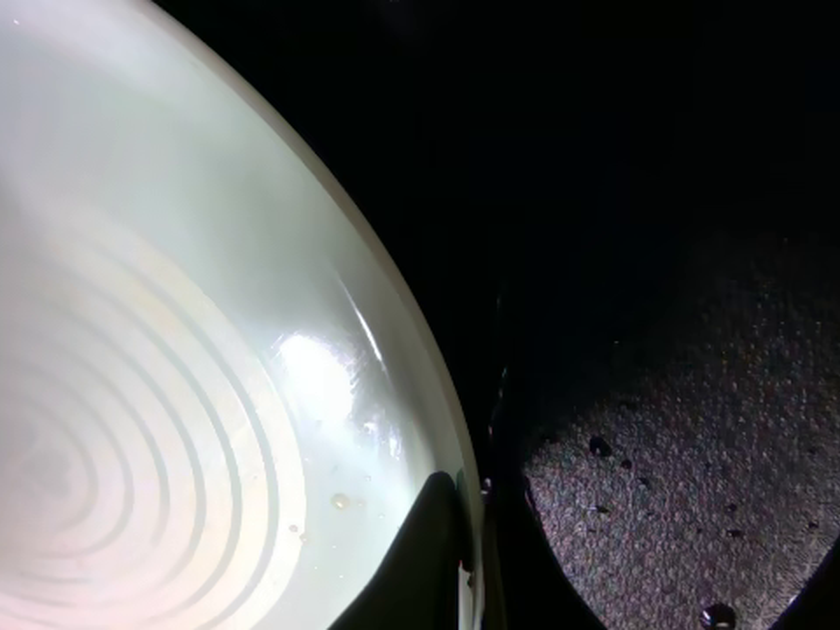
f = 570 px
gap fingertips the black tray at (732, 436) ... 4.6 cm
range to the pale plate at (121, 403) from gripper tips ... 6.4 cm
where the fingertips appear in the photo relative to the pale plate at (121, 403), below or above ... below
